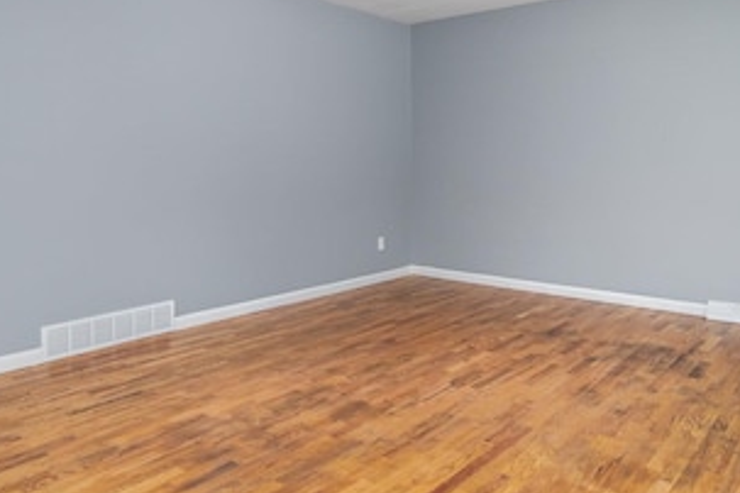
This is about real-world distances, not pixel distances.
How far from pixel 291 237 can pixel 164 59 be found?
1.72 meters

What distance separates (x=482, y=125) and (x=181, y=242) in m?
2.86

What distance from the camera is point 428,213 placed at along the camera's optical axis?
20.0 feet

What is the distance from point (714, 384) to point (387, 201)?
337 centimetres

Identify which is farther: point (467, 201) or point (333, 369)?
point (467, 201)

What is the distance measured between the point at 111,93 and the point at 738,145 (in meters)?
4.26

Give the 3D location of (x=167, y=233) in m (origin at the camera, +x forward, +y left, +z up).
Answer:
(4.25, 1.36, 0.12)

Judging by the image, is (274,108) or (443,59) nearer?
(274,108)

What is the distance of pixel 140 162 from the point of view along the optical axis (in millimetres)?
4045

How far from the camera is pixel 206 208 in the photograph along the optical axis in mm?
4455

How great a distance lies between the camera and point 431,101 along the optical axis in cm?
591

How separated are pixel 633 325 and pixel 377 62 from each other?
126 inches

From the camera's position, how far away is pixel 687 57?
4.32 meters

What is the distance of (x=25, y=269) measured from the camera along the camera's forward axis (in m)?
3.60

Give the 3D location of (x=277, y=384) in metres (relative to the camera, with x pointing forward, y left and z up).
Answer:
(3.34, 0.47, -0.69)

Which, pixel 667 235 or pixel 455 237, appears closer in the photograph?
pixel 667 235

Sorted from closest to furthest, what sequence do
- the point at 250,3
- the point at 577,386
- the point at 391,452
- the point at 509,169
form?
the point at 391,452, the point at 577,386, the point at 250,3, the point at 509,169

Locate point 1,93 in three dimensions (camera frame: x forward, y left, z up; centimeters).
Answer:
(338, 201, 86)

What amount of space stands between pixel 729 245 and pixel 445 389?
2.56 metres

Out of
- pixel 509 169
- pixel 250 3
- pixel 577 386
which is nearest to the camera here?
pixel 577 386

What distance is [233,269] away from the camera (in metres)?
4.68

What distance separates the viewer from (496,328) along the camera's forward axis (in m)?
4.32

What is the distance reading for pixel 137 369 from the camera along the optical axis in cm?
358
